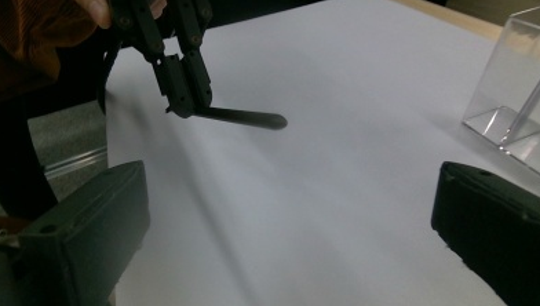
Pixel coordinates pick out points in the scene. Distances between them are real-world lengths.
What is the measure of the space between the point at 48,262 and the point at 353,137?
10.61 inches

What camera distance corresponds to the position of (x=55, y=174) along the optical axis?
1.227 meters

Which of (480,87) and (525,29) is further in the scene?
(480,87)

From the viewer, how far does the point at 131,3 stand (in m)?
0.175

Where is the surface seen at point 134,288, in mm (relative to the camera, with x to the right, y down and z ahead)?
(-92, 92, 199)

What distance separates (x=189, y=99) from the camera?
193mm

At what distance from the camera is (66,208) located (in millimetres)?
61

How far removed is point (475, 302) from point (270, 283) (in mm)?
123

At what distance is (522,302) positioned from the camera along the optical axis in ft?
0.224

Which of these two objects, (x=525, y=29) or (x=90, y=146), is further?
(x=90, y=146)

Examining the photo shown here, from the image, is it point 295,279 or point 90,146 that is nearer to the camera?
point 295,279

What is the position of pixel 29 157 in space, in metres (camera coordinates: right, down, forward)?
(-0.340, 0.007, 0.412)

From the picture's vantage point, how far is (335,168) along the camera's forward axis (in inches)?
10.38

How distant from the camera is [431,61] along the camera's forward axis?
37.9 centimetres

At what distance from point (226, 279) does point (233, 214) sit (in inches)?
2.03

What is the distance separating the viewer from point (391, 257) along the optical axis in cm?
20.4

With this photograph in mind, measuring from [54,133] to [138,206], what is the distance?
1688 mm
